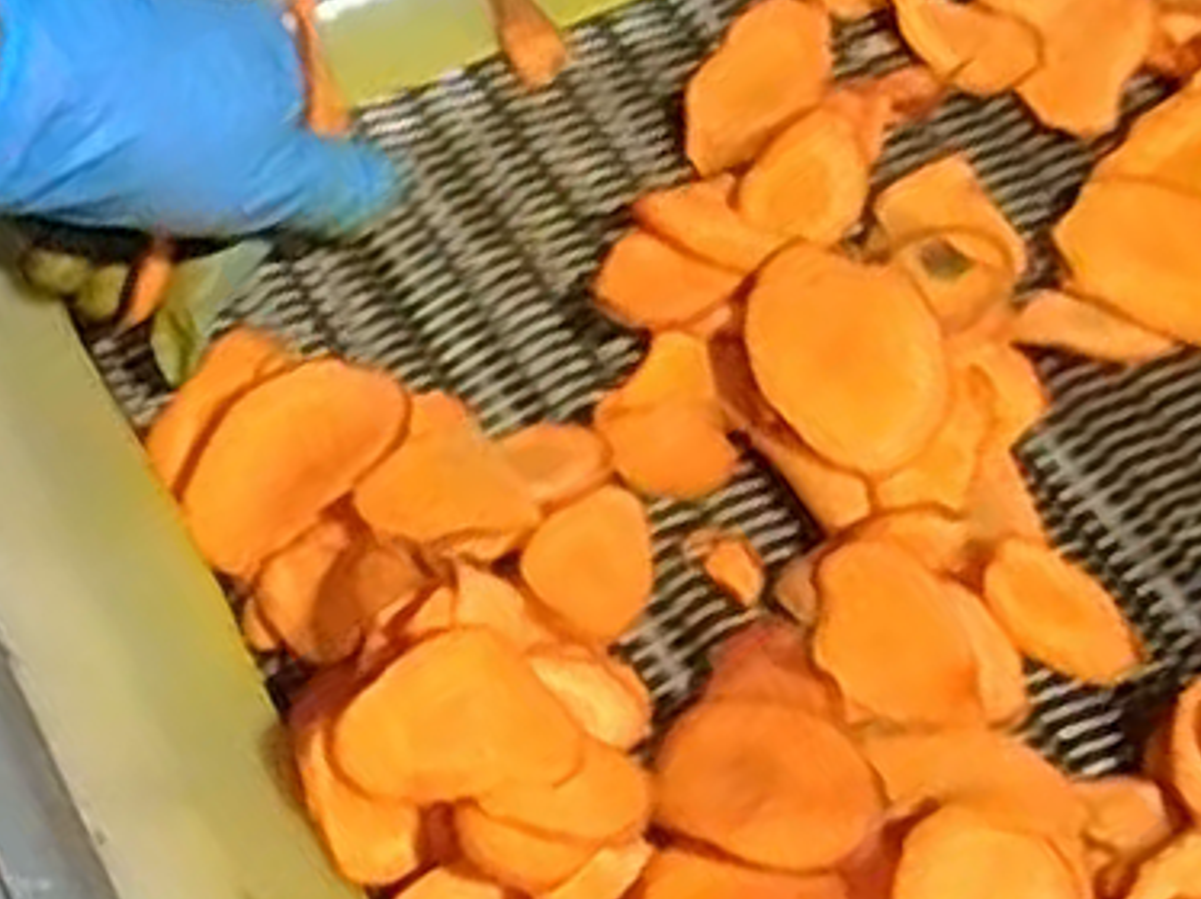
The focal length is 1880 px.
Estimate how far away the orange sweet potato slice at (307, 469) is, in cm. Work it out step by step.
Opposite edges: (196, 548), (393, 380)
True size ≈ 6.4 cm
Size in pixels = √((393 − 196)² + (548 − 380)²) = 259 px
Distance from the camera = focal length × true size ÷ size in pixels = 1880 × 6.4 ÷ 259 = 46.5 cm
